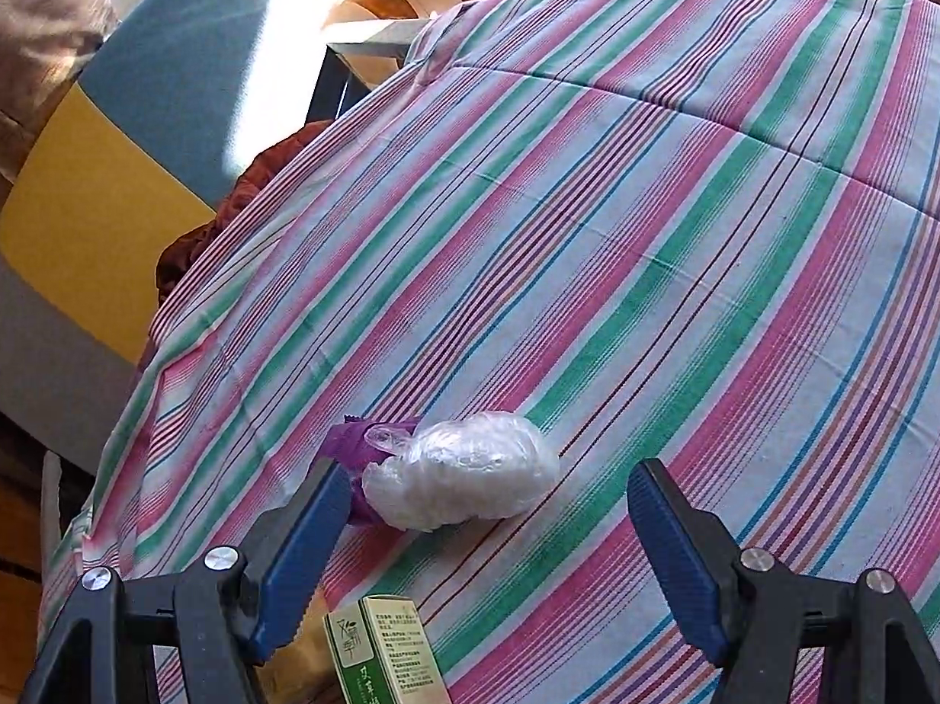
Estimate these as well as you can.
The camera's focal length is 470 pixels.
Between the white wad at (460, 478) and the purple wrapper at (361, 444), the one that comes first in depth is the white wad.
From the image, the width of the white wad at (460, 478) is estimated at 3.8 cm.
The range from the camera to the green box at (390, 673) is 14.3 cm.
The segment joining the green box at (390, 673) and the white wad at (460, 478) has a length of 8.6 cm.
